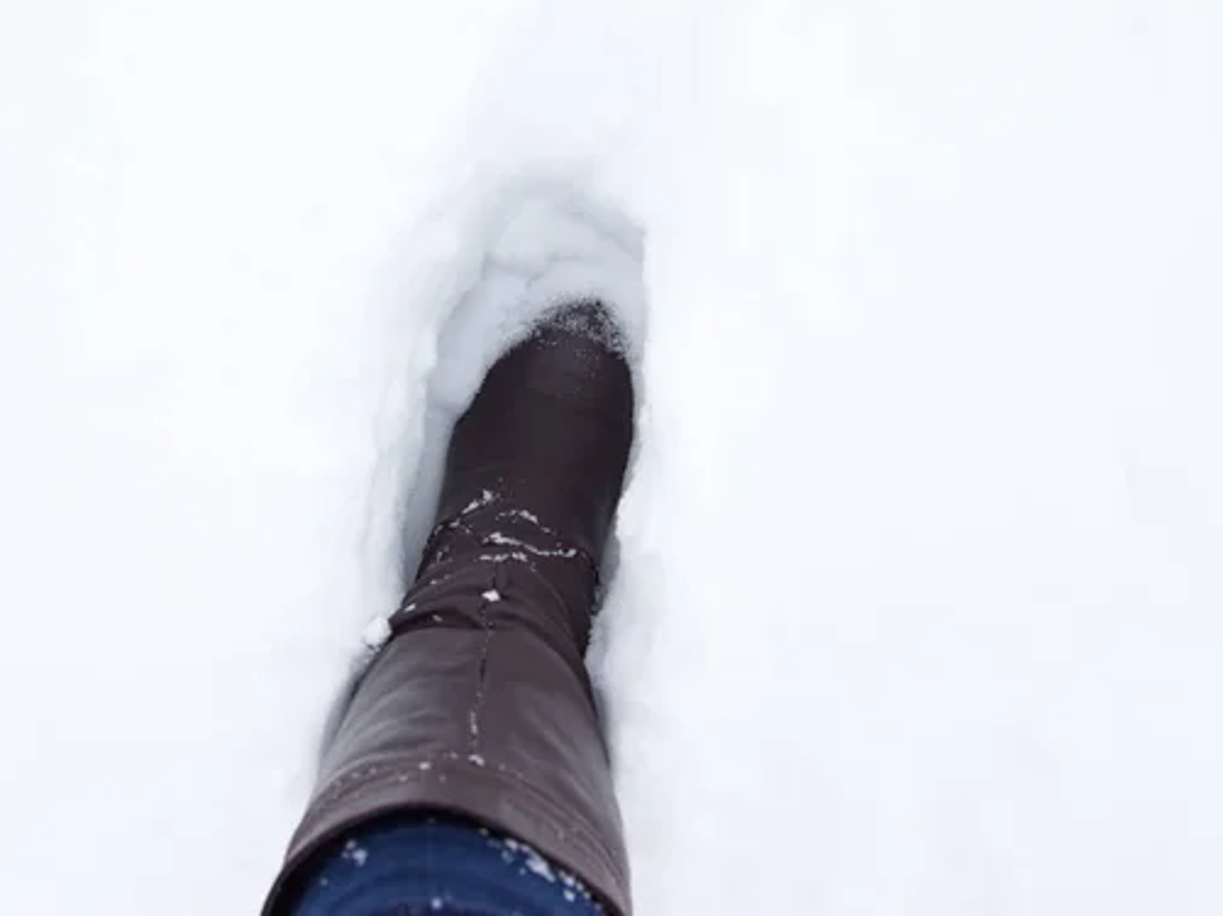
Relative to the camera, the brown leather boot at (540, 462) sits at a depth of 82.7 centimeters.
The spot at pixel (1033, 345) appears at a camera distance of 72.1 centimeters.
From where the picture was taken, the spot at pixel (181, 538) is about 69.6 centimeters away.
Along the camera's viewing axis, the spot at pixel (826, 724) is 68.2 centimeters out.
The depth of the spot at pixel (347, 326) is 71.4 centimeters.
